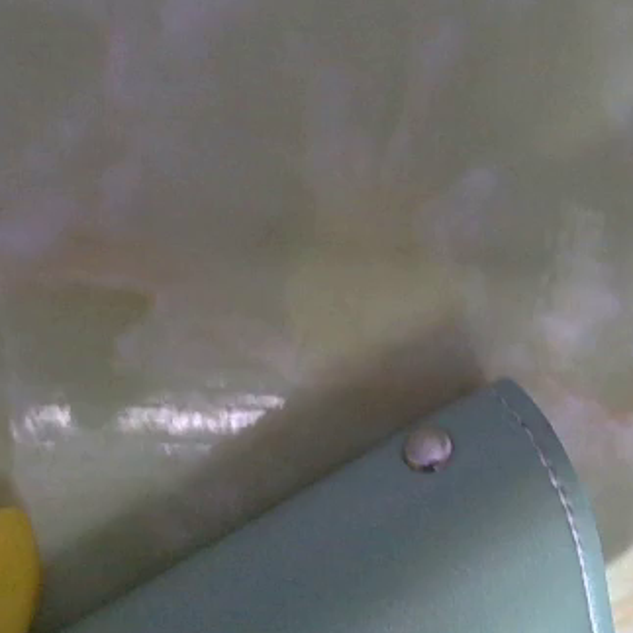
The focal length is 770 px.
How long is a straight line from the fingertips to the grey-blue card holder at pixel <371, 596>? It measures 12mm.
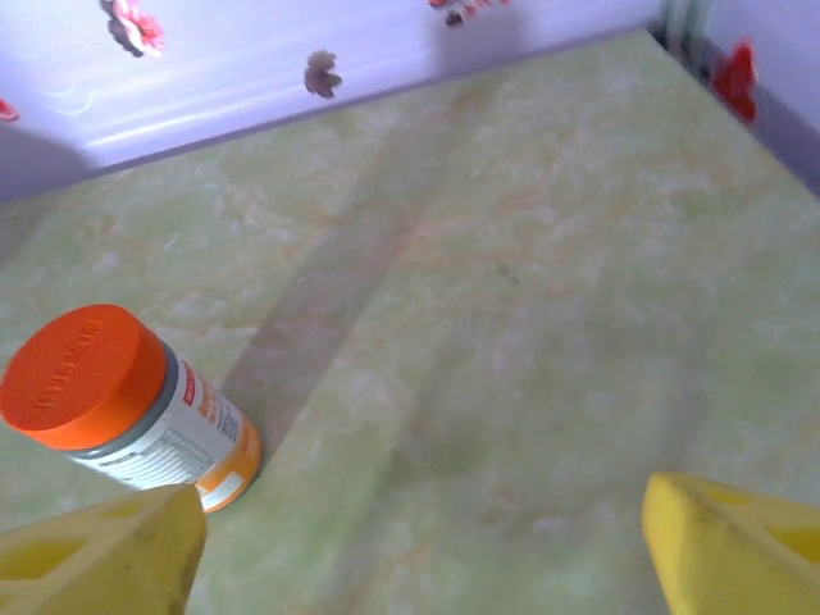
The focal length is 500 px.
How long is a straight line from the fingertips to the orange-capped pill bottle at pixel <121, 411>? It measures 127mm.
